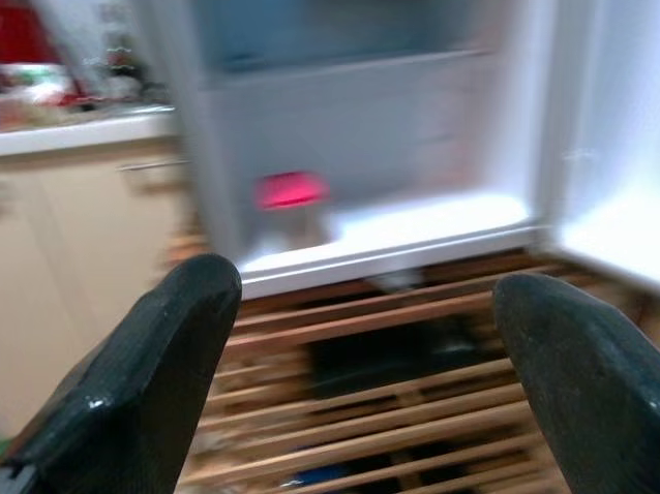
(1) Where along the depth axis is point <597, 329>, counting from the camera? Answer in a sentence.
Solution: The scene depth at point <597, 329> is 67 millimetres.
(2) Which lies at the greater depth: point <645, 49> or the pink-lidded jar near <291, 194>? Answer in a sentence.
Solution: Ranking point <645, 49> and the pink-lidded jar near <291, 194> by depth, the farther comes out as the pink-lidded jar near <291, 194>.
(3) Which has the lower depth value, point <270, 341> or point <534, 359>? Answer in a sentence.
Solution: Of point <534, 359> and point <270, 341>, the one nearer the lens is point <534, 359>.
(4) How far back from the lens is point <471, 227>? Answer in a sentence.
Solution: The depth of point <471, 227> is 521 millimetres.
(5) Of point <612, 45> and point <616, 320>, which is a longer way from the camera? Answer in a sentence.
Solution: Of the two, point <612, 45> and point <616, 320>, the farther is point <612, 45>.
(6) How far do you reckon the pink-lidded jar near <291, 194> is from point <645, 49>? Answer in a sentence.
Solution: The actual distance between the pink-lidded jar near <291, 194> and point <645, 49> is close to 355 millimetres.
